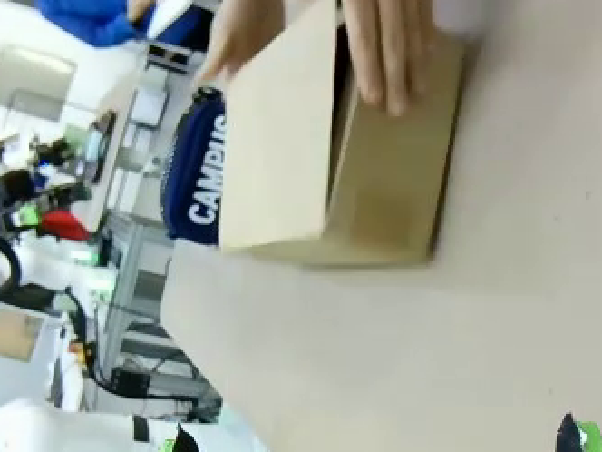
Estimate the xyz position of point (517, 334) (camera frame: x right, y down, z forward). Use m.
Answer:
(0.133, 0.067, 0.387)

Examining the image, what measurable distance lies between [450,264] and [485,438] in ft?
0.426

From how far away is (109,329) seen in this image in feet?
7.495

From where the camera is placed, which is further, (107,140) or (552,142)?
(107,140)

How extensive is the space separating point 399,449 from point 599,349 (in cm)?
19.0

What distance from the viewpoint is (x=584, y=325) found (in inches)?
13.38

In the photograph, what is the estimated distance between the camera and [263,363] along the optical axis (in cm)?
72.0

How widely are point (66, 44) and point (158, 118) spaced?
3.946 ft

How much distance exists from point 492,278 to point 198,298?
643 millimetres

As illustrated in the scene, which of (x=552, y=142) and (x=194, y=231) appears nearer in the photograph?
(x=552, y=142)

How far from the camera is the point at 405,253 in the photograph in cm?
48.4

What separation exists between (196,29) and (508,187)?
1.954 meters

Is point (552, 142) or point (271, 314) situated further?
point (271, 314)

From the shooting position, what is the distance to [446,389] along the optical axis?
433 mm

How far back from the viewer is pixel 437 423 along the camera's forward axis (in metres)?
0.431

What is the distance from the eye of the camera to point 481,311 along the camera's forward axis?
1.382 ft

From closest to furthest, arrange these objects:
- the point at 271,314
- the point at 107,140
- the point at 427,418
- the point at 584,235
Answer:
1. the point at 584,235
2. the point at 427,418
3. the point at 271,314
4. the point at 107,140

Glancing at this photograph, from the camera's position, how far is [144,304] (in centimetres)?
242.8

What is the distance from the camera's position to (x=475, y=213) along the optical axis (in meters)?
0.451

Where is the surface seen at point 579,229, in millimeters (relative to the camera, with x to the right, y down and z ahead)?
(161, 1, 360)

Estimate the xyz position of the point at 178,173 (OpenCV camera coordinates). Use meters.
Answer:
(-0.173, -0.074, 0.918)

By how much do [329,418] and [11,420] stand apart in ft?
1.697

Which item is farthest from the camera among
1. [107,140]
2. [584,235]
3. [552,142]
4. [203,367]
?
[107,140]
